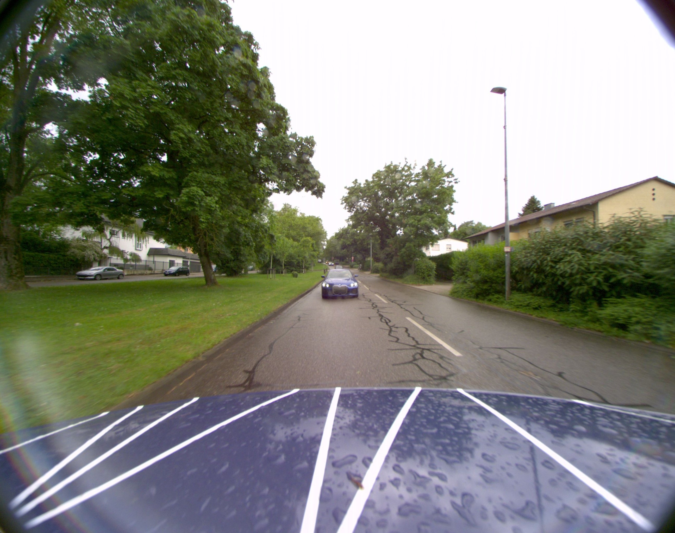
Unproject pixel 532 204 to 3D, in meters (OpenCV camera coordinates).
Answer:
(38.89, -12.88, 47.48)

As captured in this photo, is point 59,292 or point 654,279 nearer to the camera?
point 654,279

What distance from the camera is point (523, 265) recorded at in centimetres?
839

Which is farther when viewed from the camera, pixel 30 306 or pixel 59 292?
pixel 59 292

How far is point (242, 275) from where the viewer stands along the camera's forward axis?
100ft

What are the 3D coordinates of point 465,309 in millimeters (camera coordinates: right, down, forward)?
(5129, 1629, 9596)

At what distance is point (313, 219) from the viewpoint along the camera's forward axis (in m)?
67.4

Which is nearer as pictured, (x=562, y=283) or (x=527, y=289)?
(x=562, y=283)

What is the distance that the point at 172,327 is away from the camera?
6.03 m

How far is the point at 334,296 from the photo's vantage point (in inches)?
445

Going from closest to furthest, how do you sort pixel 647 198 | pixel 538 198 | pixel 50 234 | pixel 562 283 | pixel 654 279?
1. pixel 654 279
2. pixel 562 283
3. pixel 647 198
4. pixel 50 234
5. pixel 538 198

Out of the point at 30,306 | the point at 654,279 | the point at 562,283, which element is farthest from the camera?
the point at 30,306

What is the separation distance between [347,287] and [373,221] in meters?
18.8

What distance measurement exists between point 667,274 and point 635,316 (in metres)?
1.01

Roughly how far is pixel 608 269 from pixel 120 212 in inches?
767

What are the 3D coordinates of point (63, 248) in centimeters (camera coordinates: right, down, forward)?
(-2877, -220, 2479)

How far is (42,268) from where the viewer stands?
73.5 feet

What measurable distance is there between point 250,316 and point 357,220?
2385 centimetres

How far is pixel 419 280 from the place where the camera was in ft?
69.9

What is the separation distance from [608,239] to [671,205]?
2730 centimetres

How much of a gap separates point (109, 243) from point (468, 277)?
47.9m

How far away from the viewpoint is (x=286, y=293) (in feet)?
43.7

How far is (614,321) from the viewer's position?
539 centimetres
